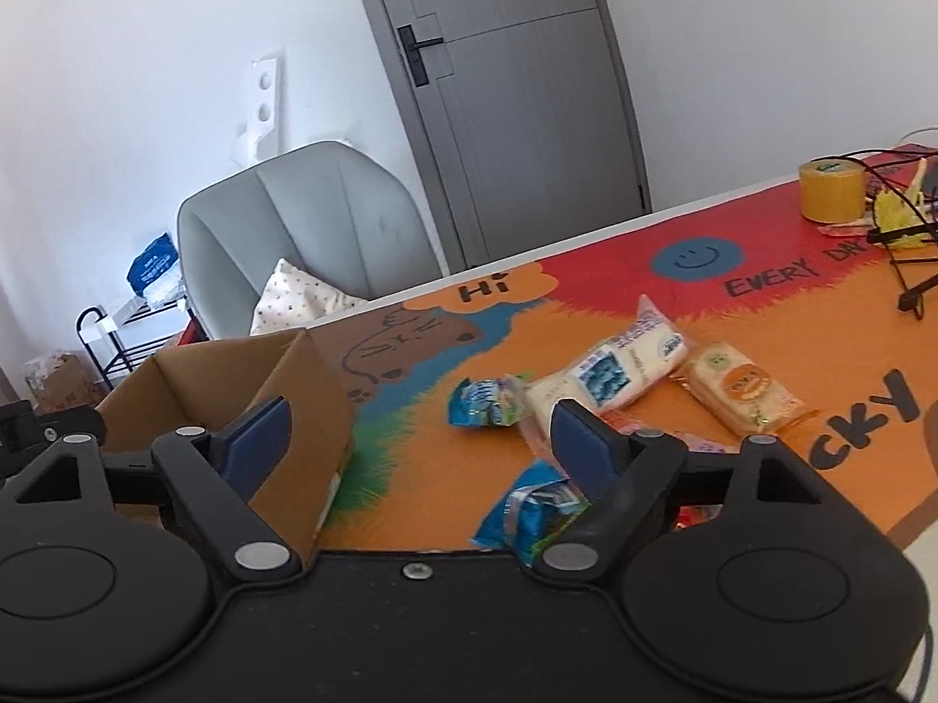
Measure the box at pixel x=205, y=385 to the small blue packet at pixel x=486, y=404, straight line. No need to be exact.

206 millimeters

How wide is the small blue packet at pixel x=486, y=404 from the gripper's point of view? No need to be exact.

30 millimeters

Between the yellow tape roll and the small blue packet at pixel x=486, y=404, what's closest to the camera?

The small blue packet

